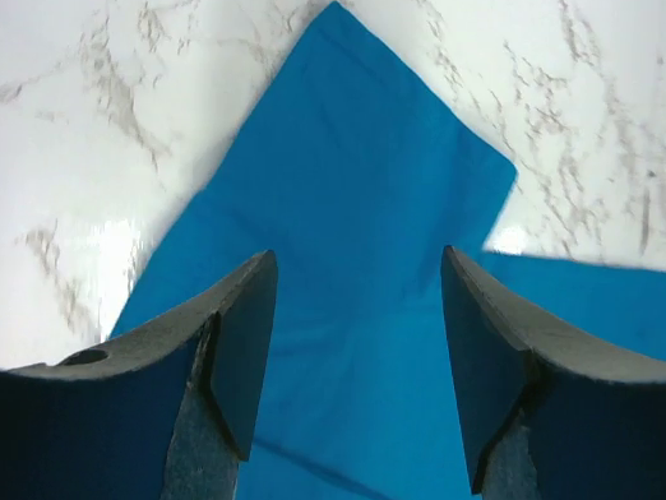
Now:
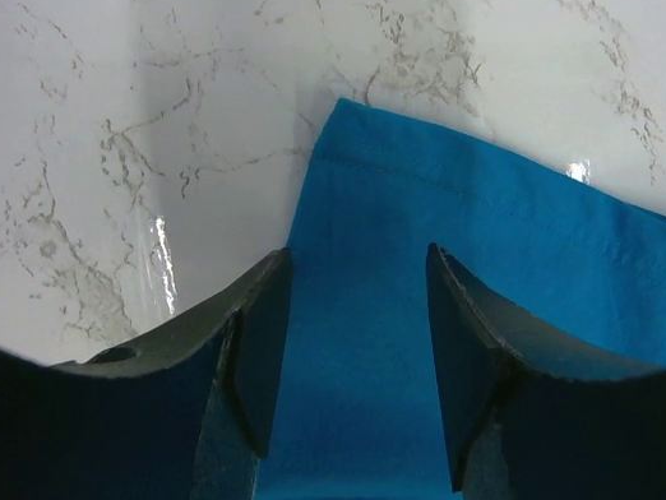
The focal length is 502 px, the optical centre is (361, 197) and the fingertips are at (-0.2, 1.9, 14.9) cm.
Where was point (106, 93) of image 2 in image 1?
out of view
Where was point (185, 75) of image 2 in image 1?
out of view
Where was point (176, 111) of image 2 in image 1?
[184, 6]
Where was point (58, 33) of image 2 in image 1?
out of view
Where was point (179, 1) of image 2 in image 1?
out of view
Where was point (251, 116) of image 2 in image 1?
[224, 18]
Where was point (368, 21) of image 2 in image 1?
out of view
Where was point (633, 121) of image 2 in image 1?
[445, 71]
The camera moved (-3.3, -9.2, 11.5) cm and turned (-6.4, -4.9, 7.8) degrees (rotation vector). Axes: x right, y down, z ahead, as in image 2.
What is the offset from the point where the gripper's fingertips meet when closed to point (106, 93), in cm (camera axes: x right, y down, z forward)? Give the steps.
In image 1: out of view, so can't triangulate
Depth ≈ 13.5 cm
Right of the camera = (x − centre x) × depth / focal length = (106 − 361) × 13.5 / 502 = -6.9 cm
Down from the camera = (y − centre y) × depth / focal length = (93 − 197) × 13.5 / 502 = -2.8 cm
Offset = (right, down, depth) − fingertips = (-6.9, -2.8, 13.5) − (-0.2, 1.9, 14.9) = (-6.7, -4.7, -1.4) cm
Between the fingers? no
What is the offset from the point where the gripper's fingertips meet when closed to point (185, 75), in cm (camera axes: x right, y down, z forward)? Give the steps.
In image 1: out of view, so can't triangulate
Depth ≈ 13.9 cm
Right of the camera = (x − centre x) × depth / focal length = (185 − 361) × 13.9 / 502 = -4.9 cm
Down from the camera = (y − centre y) × depth / focal length = (75 − 197) × 13.9 / 502 = -3.4 cm
Offset = (right, down, depth) − fingertips = (-4.9, -3.4, 13.9) − (-0.2, 1.9, 14.9) = (-4.7, -5.3, -1.0) cm
Between the fingers? no
